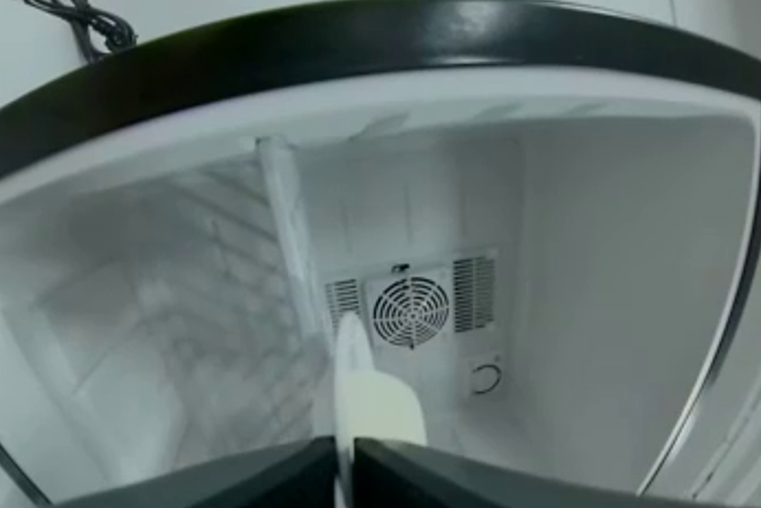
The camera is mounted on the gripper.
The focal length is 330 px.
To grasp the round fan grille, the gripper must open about 7.8cm.
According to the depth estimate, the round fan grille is 32.5cm from the camera.
